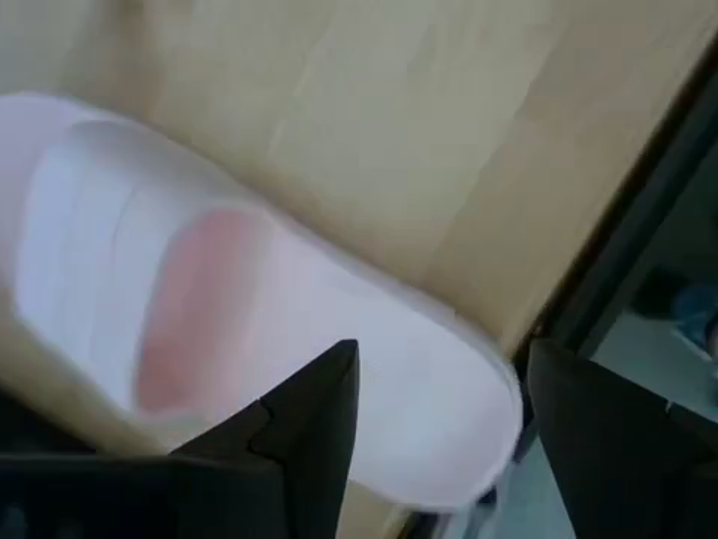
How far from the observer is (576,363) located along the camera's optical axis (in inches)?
3.30

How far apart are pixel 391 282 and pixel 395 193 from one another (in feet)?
0.12

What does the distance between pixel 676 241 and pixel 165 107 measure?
0.22m

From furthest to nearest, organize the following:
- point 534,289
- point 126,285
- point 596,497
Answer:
point 534,289 > point 126,285 > point 596,497

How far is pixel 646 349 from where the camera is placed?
0.617 ft

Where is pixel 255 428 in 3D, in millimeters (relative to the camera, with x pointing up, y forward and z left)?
(-21, 66, 14)

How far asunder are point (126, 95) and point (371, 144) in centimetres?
11.0

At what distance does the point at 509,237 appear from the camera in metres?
0.19

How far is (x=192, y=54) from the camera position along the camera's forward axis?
0.21m

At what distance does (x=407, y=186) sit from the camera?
7.80 inches

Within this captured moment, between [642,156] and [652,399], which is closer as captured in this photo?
[652,399]

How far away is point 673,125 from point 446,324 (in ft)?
0.38

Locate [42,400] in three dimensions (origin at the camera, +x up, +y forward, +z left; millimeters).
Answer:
(-64, 242, 154)

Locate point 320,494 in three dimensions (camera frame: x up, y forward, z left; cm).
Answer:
(-3.5, 7.4, 0.6)

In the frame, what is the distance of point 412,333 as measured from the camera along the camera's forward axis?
0.18 meters

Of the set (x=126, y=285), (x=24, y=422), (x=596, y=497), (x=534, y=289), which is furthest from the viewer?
(x=24, y=422)

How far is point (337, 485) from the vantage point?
85mm

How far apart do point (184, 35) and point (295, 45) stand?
0.05 meters

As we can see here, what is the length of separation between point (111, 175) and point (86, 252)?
2.8cm

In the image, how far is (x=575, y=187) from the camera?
186 mm

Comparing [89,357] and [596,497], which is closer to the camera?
[596,497]

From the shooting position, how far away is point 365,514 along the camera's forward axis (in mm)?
220

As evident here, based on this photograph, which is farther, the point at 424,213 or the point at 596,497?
the point at 424,213
